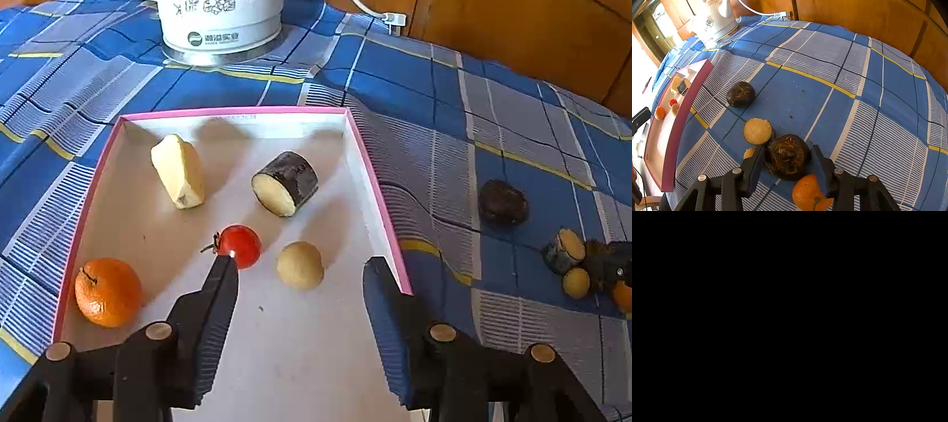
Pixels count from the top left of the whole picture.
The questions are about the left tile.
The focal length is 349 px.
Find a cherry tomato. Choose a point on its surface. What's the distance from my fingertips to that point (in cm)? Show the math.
Where the fingertips would meet: at (298, 264), depth ≈ 13.1 cm
Cherry tomato: at (239, 245), depth ≈ 19.0 cm
Ahead = object depth - fingertip depth = 19.0 - 13.1 = 5.9 cm
Right of the fingertips ≈ -3.3 cm
Down from the fingertips ≈ 0.6 cm
Straight-line distance = √(ahead² + right² + down²) = √(5.9² + (-3.3)² + 0.6²) = 6.8 cm
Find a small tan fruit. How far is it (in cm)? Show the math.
Pixel: (300, 264)
Edges: (293, 242), (306, 290)
Apparent size = √((306 - 293)² + (290 - 242)²) = 50 px
True size ≈ 2.8 cm
Distance = focal length · true size / apparent size = 349 · 2.8 / 50 = 19.5 cm
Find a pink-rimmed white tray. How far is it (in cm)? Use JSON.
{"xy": [370, 189], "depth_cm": 22.3}
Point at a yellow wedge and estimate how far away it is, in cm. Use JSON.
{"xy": [178, 172], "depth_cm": 21.0}
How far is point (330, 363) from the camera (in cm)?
16.7
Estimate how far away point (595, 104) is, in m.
0.422
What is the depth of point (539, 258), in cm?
22.7
